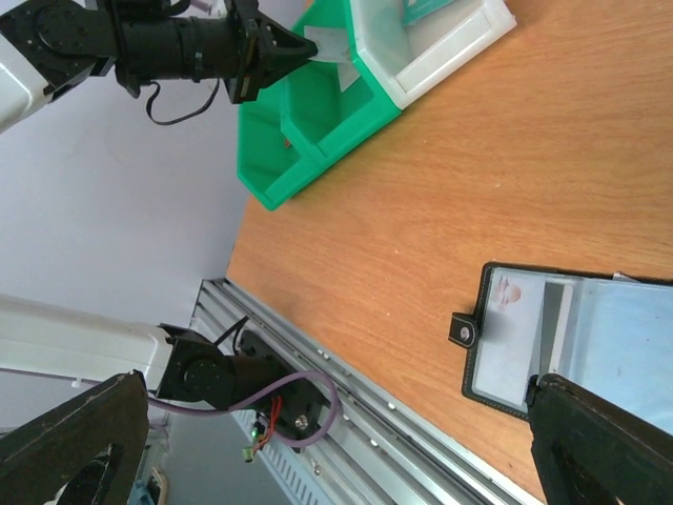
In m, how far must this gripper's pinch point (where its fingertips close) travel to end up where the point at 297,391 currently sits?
0.388

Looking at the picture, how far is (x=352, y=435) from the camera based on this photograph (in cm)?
39.7

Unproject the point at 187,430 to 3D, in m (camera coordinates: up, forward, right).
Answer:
(-0.302, 0.683, -0.242)

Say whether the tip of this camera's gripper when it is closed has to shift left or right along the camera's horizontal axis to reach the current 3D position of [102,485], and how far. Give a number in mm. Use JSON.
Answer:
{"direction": "left", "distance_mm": 46}

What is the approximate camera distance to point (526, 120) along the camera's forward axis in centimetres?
32.2

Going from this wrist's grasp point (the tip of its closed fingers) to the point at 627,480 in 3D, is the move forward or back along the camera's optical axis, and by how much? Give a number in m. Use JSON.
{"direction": "back", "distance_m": 0.033}

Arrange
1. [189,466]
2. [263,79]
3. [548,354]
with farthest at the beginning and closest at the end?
[189,466], [263,79], [548,354]

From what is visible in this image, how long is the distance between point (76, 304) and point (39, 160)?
228 millimetres

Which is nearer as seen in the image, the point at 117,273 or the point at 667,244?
the point at 667,244

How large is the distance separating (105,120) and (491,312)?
604mm

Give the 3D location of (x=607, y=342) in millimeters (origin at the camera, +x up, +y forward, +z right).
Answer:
(-55, 242, 162)

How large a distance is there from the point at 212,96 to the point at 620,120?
55.8cm

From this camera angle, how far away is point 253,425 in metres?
0.529

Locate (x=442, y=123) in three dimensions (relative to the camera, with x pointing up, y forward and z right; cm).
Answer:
(11.9, 39.0, 10.3)

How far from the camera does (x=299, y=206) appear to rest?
560mm

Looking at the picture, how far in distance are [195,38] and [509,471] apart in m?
0.447

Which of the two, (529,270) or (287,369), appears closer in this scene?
(529,270)

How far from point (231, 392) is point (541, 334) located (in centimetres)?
31.6

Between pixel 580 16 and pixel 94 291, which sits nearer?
pixel 580 16

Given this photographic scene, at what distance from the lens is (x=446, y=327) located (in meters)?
0.342

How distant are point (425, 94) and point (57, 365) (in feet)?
1.399

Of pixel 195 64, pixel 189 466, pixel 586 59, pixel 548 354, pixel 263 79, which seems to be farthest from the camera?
pixel 189 466

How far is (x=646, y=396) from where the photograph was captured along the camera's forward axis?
0.729ft

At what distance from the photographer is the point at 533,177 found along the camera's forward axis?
1.011 ft

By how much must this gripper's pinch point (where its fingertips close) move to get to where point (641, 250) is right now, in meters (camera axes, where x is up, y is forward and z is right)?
(0.033, 0.150, 0.184)

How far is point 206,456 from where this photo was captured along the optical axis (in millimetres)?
616

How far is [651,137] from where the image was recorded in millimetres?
253
